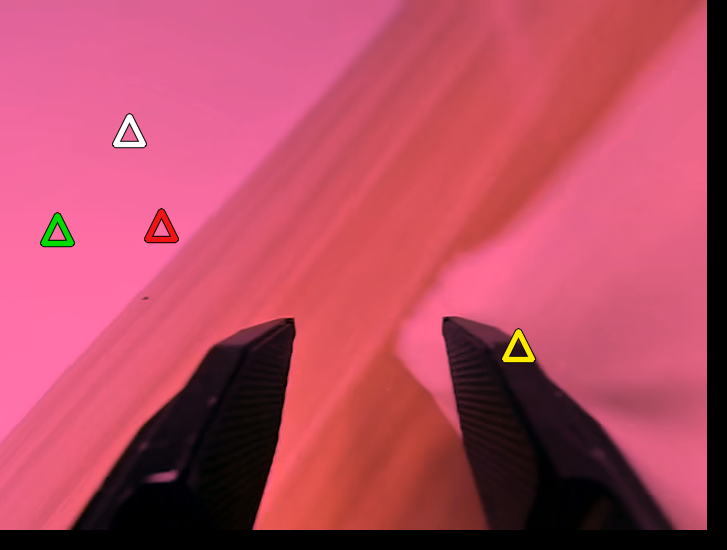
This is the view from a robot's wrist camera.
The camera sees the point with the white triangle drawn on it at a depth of 15.0 inches.
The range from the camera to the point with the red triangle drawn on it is 16.7 inches.
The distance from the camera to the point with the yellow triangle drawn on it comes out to 2.8 inches.
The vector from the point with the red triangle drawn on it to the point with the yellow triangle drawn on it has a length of 18.2 inches.
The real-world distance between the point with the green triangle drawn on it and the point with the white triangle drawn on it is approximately 5.3 inches.
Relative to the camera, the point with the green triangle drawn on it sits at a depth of 14.2 inches.
